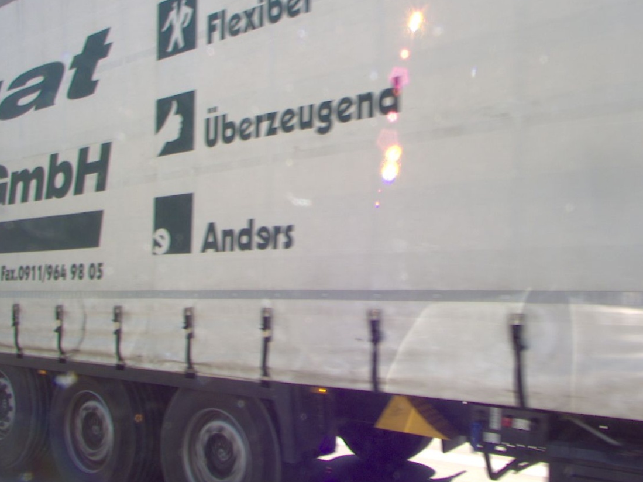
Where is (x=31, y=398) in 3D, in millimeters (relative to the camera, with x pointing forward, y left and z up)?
(4778, 2376, -1262)

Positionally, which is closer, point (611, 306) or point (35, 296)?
point (611, 306)

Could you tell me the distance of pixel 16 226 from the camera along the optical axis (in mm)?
4841

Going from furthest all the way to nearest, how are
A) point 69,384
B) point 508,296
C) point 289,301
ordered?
point 69,384
point 289,301
point 508,296

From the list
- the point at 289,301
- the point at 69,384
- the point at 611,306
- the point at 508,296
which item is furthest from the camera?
the point at 69,384

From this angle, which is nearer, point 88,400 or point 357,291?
point 357,291

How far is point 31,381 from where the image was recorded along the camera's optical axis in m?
4.80

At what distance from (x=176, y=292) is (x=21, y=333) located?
6.14 feet

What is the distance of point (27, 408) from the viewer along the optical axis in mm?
4773

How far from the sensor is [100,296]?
4.14 m

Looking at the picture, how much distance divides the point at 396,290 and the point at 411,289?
2.9 inches

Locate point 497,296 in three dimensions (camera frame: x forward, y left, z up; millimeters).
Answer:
(2385, -747, -230)

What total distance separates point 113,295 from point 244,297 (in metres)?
1.25

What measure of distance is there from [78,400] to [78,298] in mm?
755

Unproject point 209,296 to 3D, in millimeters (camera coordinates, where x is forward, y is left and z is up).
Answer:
(3486, 671, -329)

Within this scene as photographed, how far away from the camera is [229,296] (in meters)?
3.39

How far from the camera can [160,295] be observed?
3741 mm

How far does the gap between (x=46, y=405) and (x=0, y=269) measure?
115cm

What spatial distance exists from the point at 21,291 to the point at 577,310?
13.7 feet

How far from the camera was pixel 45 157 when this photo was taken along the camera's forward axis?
4.67m

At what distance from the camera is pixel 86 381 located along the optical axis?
457 cm

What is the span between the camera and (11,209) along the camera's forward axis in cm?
492

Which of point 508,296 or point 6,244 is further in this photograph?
point 6,244
